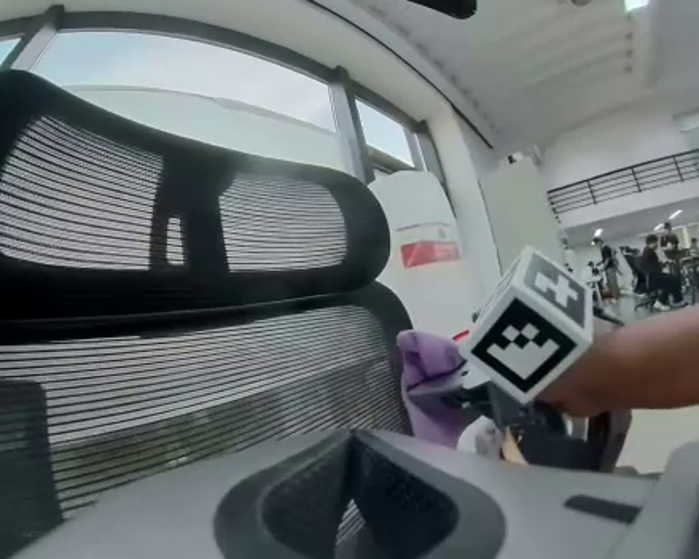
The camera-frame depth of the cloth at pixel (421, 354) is 23.7 cm.
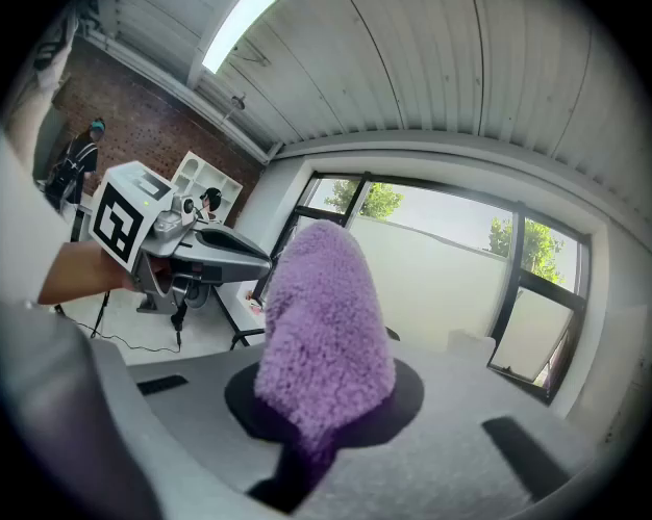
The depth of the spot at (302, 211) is 219.3 cm.
